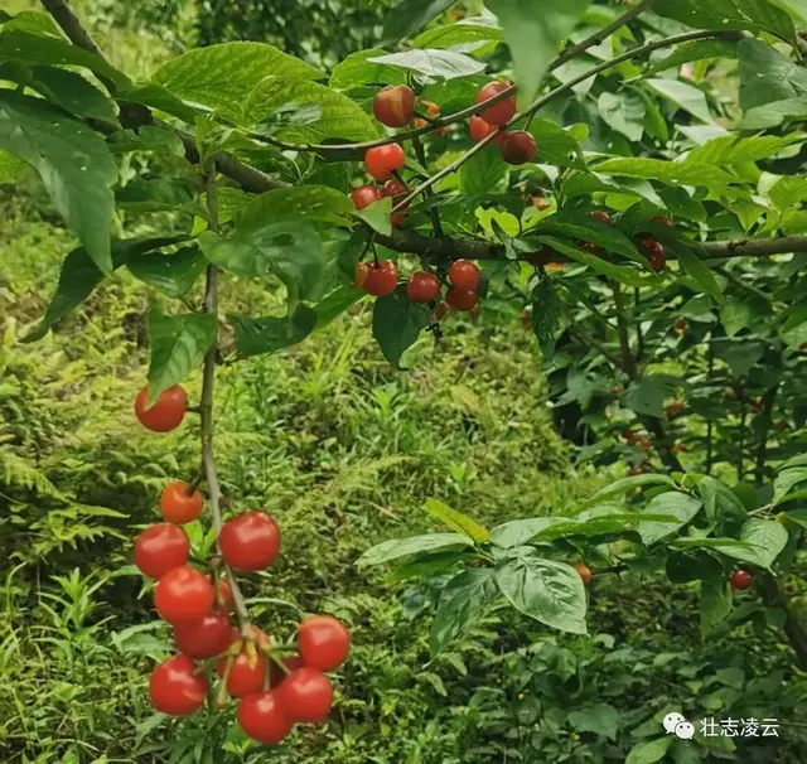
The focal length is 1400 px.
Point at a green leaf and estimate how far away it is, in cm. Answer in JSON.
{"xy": [228, 73], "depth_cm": 47.7}
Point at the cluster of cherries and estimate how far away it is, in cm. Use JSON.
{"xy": [211, 612], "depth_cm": 37.5}
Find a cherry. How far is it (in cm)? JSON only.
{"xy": [177, 687], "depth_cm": 38.5}
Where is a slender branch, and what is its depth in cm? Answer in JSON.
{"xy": [208, 405], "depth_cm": 38.8}
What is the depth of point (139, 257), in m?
0.438
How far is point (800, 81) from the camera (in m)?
0.476
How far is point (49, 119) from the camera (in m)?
0.397
